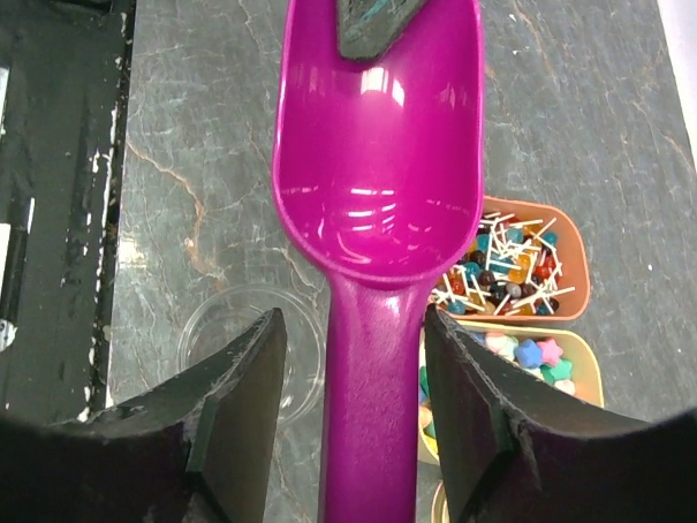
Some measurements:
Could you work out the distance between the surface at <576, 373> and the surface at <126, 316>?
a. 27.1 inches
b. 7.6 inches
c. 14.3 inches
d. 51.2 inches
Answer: c.
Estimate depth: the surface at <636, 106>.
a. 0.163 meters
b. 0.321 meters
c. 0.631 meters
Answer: c.
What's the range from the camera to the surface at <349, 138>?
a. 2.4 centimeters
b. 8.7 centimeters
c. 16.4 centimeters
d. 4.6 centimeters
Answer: c.
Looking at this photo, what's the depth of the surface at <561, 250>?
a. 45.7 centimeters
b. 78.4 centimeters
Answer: a.
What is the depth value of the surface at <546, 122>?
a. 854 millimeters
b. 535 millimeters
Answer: b.
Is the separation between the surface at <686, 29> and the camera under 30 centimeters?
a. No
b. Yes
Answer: a.
